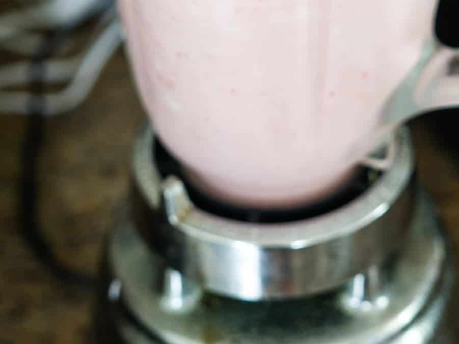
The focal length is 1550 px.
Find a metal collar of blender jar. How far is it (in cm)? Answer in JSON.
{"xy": [270, 244], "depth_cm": 58.5}
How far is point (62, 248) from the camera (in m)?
0.848
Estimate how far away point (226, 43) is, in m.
0.560
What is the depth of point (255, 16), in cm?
55.3
